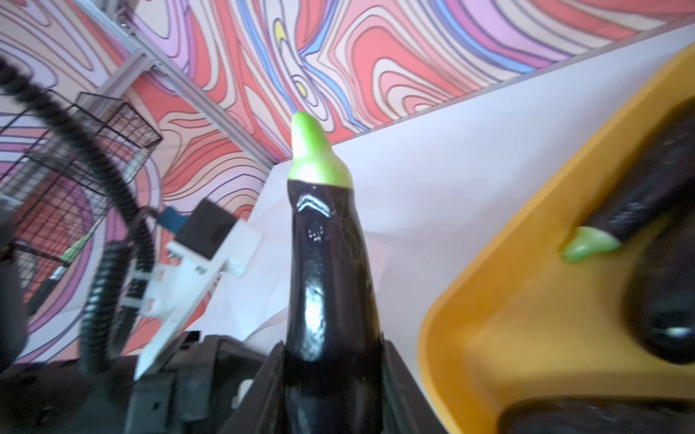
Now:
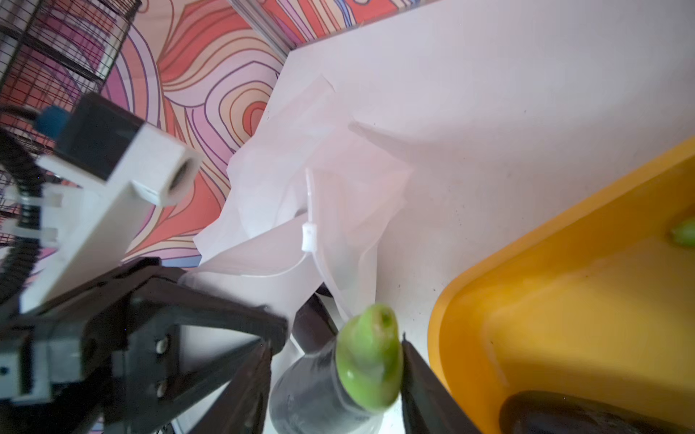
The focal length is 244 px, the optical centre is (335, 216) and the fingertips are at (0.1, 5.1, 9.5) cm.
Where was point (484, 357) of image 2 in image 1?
[469, 379]
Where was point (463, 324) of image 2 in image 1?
[446, 350]
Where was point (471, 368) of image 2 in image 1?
[461, 390]
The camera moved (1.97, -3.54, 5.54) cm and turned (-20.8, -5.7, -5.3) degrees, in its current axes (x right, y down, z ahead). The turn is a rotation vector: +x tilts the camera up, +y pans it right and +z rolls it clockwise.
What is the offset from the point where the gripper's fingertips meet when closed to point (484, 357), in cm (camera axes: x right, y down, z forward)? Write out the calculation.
Match in image 1: (469, 379)
Lens distortion: small
Without the rotation = (469, 379) rotated by (20.8, 5.7, 5.3) degrees = (467, 288)
Parallax in y = 288 - 357 = -69 px
Pixels from centre = 288 - 216 = 72 px
Depth = (focal length * move down - pixels from centre * move ahead) / parallax = (244 * (-3.54) - 72 * 5.54) / (-69) = (-863.76 - 398.88) / (-69) = -1262.64 / (-69) = 18.3 cm
Right of the camera ~ 11.2 cm
Down from the camera ~ 9.9 cm
From the fingertips = (right, down, depth) - fingertips = (11.2, 9.9, 18.3) - (0.1, 5.1, 9.5) = (11.1, 4.8, 8.8) cm
Between the fingers? no
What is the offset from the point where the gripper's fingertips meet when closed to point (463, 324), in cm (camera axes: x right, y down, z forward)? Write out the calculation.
Match in image 1: (446, 350)
Lens distortion: small
Without the rotation = (446, 350) rotated by (20.8, 5.7, 5.3) degrees = (452, 263)
Parallax in y = 263 - 324 = -61 px
Pixels from centre = 263 - 216 = 47 px
Depth = (focal length * move down - pixels from centre * move ahead) / parallax = (244 * (-3.54) - 47 * 5.54) / (-61) = (-863.76 - 260.38) / (-61) = -1124.14 / (-61) = 18.4 cm
Right of the camera ~ 9.7 cm
Down from the camera ~ 7.6 cm
From the fingertips = (right, down, depth) - fingertips = (9.7, 7.6, 18.4) - (0.1, 5.1, 9.5) = (9.6, 2.5, 8.9) cm
Between the fingers? no
